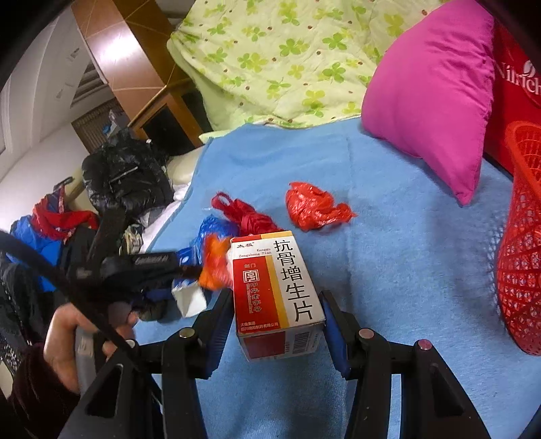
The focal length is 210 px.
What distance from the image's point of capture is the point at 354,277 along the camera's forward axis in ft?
0.680

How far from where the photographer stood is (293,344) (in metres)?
0.107

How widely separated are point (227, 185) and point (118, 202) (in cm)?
44.4

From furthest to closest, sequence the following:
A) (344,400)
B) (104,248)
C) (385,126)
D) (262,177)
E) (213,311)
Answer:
(262,177) > (385,126) > (104,248) > (344,400) > (213,311)

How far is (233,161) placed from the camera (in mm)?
598

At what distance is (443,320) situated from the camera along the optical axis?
133 mm

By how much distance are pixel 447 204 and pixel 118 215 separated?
0.411 metres

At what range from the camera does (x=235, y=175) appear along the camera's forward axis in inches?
22.24

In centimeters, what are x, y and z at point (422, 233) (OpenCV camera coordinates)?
(17.6, -0.6, 20.2)

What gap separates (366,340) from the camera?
0.071 meters

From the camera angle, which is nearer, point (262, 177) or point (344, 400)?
point (344, 400)

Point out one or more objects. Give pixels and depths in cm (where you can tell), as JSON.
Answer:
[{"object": "red bag", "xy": [314, 206], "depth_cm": 25.1}, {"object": "pink pillow", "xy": [433, 91]}, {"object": "green clover quilt", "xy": [287, 57]}, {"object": "red mesh basket", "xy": [521, 257]}]

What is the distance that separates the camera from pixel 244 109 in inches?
34.10

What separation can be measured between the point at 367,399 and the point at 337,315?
5.0 centimetres

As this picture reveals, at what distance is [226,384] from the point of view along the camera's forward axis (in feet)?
0.596

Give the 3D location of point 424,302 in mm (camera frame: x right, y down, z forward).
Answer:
(143, 61, 154)

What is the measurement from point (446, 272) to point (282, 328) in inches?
7.34

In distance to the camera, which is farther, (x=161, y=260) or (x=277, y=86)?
(x=277, y=86)
